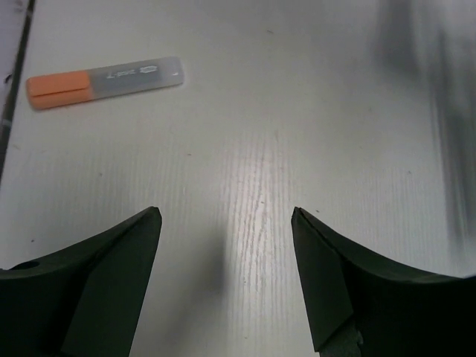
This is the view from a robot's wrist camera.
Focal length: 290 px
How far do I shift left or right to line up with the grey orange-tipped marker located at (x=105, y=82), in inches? Best guess: 4.0 inches to the left.
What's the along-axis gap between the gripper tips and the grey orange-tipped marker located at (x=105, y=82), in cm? Roughly 12.6 centimetres.
